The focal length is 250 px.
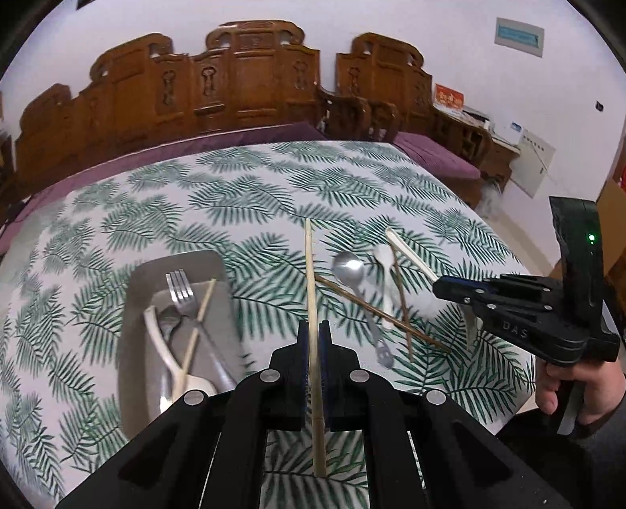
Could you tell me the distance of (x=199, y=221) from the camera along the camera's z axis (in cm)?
38.8

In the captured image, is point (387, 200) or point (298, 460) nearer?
point (298, 460)

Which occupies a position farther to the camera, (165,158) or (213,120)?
(213,120)

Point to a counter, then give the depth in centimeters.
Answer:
[251, 183], 48.2 centimeters

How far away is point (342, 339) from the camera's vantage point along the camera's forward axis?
0.260 m

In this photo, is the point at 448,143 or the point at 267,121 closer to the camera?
the point at 267,121

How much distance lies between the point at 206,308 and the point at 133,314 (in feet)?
0.301

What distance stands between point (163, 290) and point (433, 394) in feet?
1.034

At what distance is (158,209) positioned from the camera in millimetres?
409

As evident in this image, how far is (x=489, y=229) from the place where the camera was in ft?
1.510

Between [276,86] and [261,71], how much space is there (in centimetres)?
12.3

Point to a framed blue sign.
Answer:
(519, 36)

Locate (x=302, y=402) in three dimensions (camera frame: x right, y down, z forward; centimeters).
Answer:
(-0.3, 4.8, 6.9)

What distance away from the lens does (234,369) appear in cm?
22.1

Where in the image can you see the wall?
(454, 47)

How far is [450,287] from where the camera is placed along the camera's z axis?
191mm

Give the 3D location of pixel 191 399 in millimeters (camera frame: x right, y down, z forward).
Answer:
(-40, 47, 63)

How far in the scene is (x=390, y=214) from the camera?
1.461 feet

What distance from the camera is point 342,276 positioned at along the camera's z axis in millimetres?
313

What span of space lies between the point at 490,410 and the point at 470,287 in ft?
0.582
